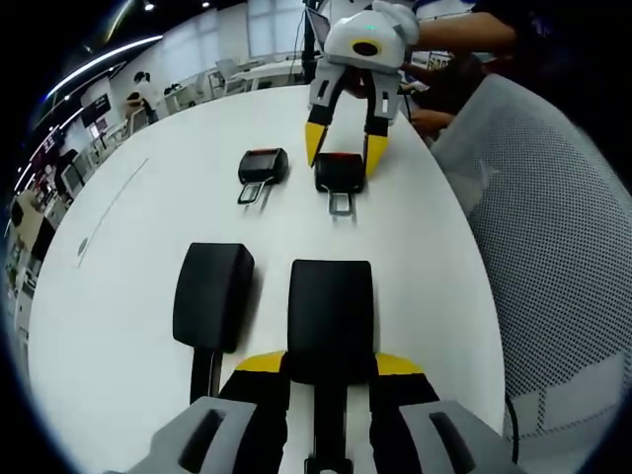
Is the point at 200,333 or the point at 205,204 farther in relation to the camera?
the point at 205,204

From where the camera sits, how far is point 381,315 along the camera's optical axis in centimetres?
14.2

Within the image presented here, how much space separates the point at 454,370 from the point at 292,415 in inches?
4.67

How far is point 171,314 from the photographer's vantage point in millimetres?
138

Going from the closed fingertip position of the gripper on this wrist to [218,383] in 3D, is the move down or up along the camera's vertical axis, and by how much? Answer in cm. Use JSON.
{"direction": "down", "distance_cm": 3.3}

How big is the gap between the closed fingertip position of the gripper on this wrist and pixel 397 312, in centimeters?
5.9

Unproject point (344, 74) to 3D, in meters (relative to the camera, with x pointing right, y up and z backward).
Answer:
(0.022, 0.198, -0.171)

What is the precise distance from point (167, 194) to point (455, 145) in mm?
429

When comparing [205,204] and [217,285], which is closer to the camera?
[217,285]

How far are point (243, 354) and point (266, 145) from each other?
0.27 meters

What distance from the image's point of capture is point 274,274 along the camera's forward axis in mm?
160

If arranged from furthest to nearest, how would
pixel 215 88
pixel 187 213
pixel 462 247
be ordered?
pixel 215 88, pixel 187 213, pixel 462 247

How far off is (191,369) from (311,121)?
0.841 ft

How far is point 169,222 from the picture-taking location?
194 millimetres

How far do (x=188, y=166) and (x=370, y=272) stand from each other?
0.32m

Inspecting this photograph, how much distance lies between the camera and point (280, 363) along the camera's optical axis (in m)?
0.09

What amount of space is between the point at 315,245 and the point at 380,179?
0.12m

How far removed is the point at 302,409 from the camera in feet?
0.35

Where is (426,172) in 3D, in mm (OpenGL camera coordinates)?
(134, 106, -239)

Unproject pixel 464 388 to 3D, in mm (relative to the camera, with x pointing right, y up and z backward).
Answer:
(105, -102, -106)

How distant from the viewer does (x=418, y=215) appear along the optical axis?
0.20 m

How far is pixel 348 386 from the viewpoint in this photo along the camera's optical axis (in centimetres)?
11.5

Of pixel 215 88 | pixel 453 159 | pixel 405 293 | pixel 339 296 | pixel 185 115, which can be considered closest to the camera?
pixel 339 296

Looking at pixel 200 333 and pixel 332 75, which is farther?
pixel 332 75

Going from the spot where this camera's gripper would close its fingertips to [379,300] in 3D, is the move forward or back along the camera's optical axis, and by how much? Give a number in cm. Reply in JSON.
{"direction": "forward", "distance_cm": 3.3}

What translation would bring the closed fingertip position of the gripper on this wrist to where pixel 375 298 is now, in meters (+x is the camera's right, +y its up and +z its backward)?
(0.034, 0.024, -0.034)

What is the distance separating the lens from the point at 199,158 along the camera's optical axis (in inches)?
10.62
